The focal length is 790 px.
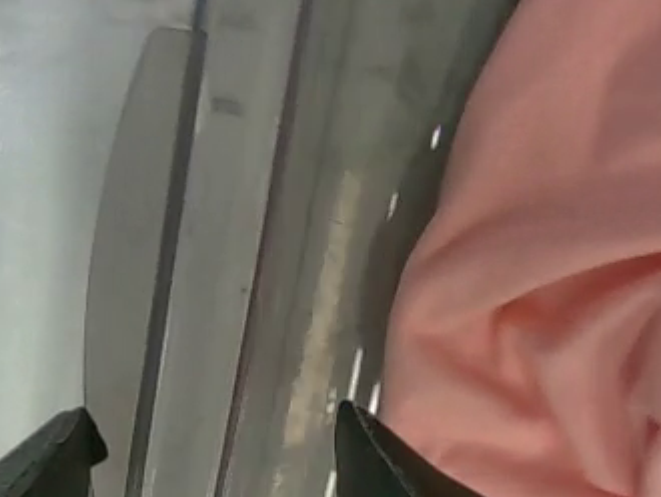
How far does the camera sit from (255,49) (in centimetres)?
19.7

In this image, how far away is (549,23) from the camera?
0.615 feet

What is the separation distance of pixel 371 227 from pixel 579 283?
0.177ft

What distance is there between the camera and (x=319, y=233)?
0.696 ft

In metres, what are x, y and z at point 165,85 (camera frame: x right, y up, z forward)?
(-0.041, 0.040, 0.193)

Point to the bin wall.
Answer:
(249, 149)

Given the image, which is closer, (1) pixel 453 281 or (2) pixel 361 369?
(1) pixel 453 281

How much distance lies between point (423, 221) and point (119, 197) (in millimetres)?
81

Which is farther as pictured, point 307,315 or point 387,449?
point 307,315

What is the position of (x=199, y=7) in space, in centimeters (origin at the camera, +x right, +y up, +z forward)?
(-3.2, 5.7, 19.1)

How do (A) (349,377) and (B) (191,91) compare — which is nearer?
(B) (191,91)

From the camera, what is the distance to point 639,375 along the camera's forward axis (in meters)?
0.188

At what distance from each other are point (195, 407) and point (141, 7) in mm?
105

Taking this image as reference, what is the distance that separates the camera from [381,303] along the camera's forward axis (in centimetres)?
22.1

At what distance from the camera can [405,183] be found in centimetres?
21.5

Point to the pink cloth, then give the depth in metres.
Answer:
(609,249), 0.182 metres

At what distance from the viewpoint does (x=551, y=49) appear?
7.40 inches

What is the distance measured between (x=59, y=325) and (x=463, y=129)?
113mm

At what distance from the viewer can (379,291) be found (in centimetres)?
22.1
